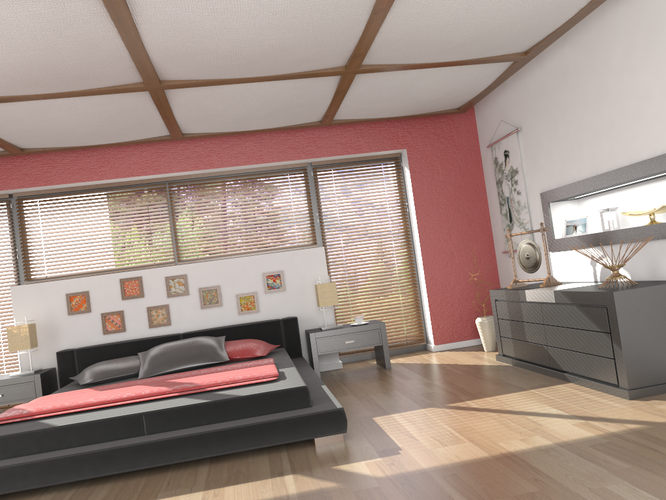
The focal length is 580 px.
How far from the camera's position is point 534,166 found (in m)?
5.04

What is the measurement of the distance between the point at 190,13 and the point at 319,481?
7.86ft

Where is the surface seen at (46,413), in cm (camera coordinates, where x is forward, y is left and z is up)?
(339, 169, -96)

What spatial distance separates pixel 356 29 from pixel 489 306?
3.49 metres

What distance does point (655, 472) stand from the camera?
221cm

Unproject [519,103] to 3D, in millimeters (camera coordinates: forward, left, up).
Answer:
(5160, -1667, 1306)

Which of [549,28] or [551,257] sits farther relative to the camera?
[551,257]

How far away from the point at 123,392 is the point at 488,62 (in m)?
3.50

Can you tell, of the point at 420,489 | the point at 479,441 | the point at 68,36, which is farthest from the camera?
the point at 68,36

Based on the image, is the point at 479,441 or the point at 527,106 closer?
the point at 479,441

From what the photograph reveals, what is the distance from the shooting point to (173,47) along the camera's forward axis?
3.36 m

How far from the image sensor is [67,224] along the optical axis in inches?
223

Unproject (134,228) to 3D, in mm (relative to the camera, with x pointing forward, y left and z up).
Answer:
(5750, 1981, 217)

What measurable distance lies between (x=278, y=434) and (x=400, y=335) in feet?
10.2

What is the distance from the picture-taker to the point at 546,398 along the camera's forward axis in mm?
3508

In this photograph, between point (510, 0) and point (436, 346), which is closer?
point (510, 0)

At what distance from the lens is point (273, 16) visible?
311 cm

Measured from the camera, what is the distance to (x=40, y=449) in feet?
10.0

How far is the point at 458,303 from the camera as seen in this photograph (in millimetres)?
5948

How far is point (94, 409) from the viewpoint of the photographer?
344 centimetres

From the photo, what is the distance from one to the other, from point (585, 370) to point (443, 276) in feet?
7.82

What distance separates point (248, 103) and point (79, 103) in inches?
48.0

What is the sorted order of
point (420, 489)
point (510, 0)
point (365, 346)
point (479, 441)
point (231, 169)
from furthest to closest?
point (231, 169) > point (365, 346) > point (510, 0) > point (479, 441) > point (420, 489)
